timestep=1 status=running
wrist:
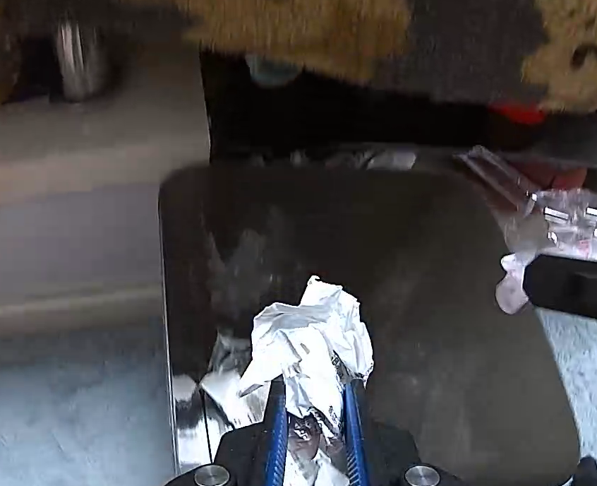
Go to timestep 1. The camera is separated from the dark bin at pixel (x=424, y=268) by 8 inches.
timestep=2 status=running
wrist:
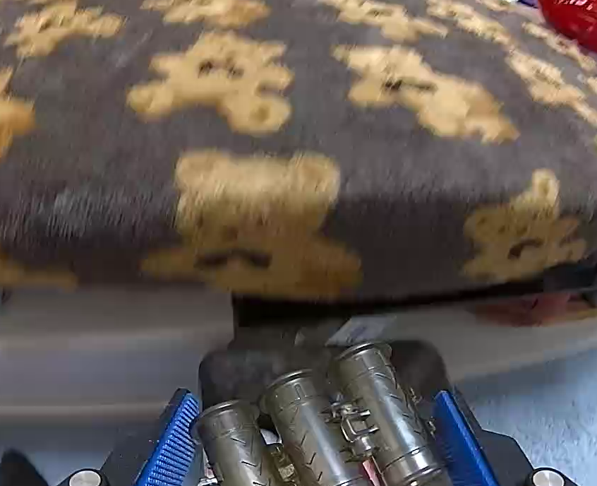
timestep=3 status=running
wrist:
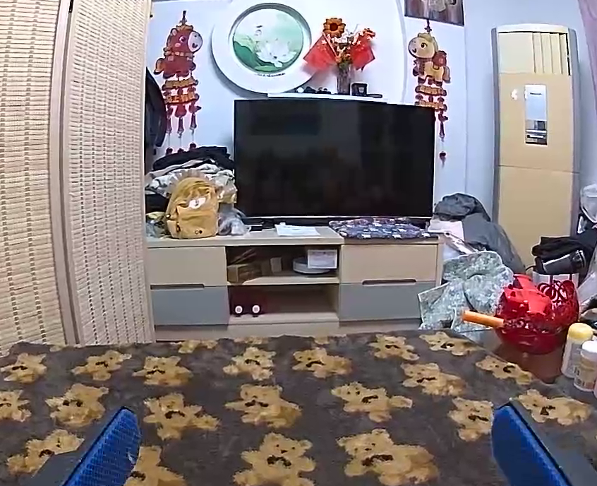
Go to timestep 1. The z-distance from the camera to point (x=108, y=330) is 15 inches.
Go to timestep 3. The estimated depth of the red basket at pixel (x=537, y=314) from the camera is 30 inches.
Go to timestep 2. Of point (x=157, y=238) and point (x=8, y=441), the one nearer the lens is point (x=157, y=238).
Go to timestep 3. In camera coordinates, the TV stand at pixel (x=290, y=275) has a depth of 79 inches.
